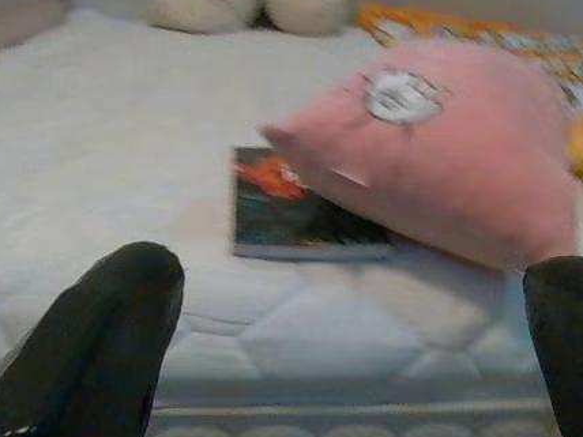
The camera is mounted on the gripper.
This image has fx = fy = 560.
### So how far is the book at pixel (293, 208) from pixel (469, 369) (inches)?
Somewhere around 8.3 in.

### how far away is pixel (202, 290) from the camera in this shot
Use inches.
Approximately 17.7 in.

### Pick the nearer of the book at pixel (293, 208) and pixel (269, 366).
pixel (269, 366)

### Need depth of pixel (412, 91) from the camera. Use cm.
47.5 cm.

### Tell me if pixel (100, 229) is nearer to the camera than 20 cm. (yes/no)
No.

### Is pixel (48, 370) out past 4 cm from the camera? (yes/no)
Yes.

